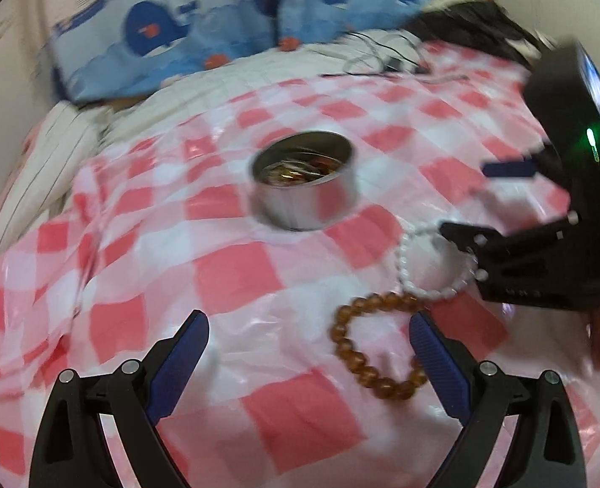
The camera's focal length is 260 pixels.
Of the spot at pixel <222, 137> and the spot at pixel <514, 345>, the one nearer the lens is the spot at pixel <514, 345>.
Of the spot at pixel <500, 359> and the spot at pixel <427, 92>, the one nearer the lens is the spot at pixel <500, 359>.
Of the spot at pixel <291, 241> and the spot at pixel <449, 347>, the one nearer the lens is the spot at pixel <449, 347>.
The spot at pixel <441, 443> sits 0.09 metres from the camera.
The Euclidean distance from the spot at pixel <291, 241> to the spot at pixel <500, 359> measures 0.18 metres.
